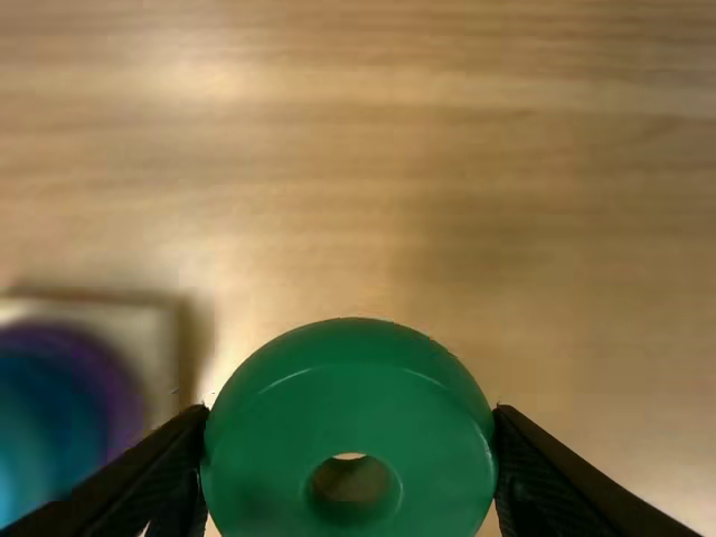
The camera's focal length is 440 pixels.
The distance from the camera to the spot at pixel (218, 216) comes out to 18.3 centimetres.
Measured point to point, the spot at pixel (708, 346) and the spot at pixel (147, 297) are 23.9 centimetres apart.
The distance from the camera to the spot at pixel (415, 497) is 8.3 centimetres.
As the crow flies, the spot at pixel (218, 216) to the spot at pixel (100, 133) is 6.1 centimetres.
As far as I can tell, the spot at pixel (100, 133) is 18.1 centimetres from the camera.
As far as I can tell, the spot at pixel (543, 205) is 17.3 centimetres from the camera.
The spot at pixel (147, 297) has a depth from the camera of 19.1 centimetres.
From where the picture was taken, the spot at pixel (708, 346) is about 17.7 centimetres away.
